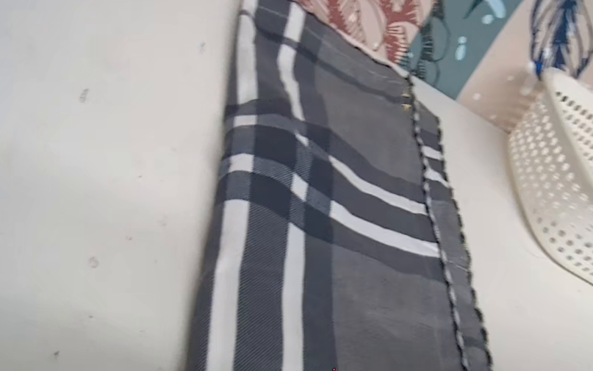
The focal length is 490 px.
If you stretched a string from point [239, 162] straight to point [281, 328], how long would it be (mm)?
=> 105
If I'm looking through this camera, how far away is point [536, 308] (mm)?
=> 408
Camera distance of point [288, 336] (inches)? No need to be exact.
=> 10
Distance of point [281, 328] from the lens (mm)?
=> 256
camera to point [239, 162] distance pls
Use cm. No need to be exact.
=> 31
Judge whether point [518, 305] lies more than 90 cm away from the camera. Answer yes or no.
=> No
